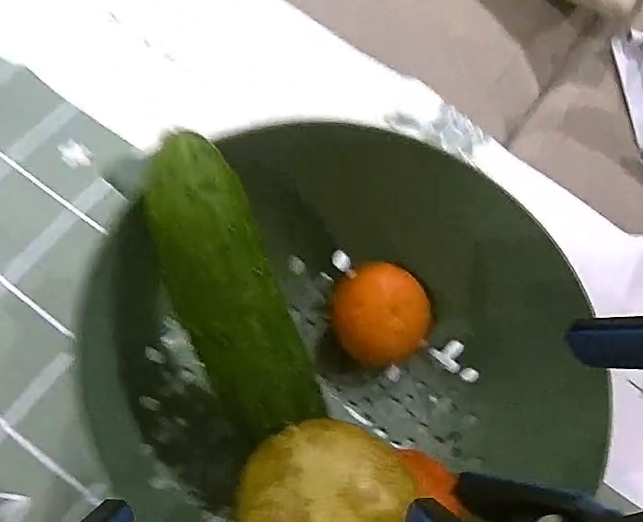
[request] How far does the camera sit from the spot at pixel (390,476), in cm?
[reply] 20.7
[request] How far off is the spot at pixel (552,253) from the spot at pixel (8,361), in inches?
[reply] 9.1
